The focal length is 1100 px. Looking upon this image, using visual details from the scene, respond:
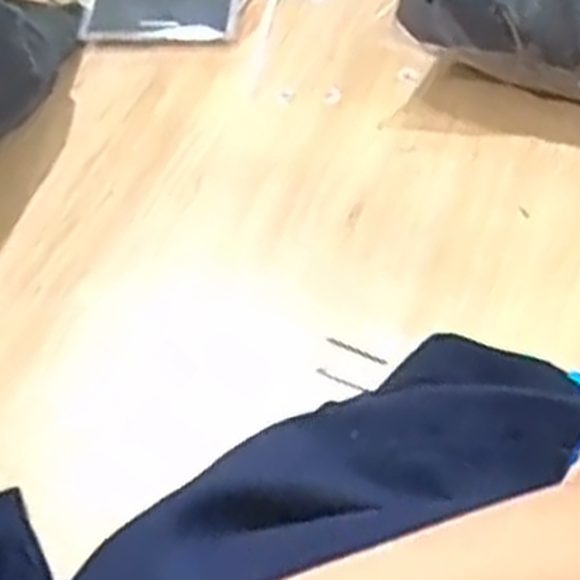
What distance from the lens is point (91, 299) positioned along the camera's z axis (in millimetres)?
547

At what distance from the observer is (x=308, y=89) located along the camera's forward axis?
1.989ft

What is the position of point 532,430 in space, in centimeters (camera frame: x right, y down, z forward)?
(8.7, 5.0, 39.3)

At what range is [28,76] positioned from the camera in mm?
570

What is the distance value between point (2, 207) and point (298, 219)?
0.150m

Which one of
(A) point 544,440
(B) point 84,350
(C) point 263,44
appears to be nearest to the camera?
(A) point 544,440

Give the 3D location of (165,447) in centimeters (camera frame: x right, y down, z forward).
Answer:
(-5.4, 6.8, 50.6)

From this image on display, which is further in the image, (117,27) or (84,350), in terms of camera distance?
(117,27)

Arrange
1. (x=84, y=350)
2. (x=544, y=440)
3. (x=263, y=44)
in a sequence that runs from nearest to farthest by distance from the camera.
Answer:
(x=544, y=440) < (x=84, y=350) < (x=263, y=44)

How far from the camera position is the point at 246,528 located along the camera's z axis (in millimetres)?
357

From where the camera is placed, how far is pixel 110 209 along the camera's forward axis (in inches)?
22.46

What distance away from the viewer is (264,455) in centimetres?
40.1

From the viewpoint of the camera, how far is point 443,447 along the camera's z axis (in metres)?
0.385

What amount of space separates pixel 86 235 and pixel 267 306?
0.335 feet

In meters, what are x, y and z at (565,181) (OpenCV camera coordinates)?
(0.140, -0.055, 0.547)

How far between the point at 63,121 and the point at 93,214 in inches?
2.59

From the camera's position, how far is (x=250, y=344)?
525 mm

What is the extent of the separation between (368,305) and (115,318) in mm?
120

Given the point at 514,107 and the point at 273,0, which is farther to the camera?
the point at 273,0

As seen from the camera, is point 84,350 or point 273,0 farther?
point 273,0

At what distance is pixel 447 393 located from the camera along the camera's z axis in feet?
1.305

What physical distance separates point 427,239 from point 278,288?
77 millimetres

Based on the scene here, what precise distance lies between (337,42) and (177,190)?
0.132m
